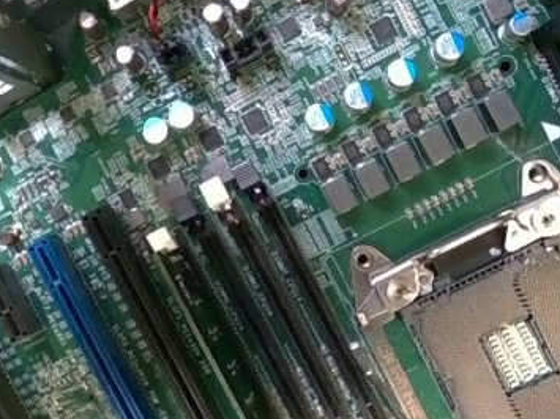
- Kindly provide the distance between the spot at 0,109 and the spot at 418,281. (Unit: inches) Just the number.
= 5.7
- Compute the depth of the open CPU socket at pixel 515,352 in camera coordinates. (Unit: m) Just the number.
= 0.195
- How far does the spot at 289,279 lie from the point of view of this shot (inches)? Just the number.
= 7.7
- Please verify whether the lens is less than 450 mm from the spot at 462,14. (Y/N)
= Y.
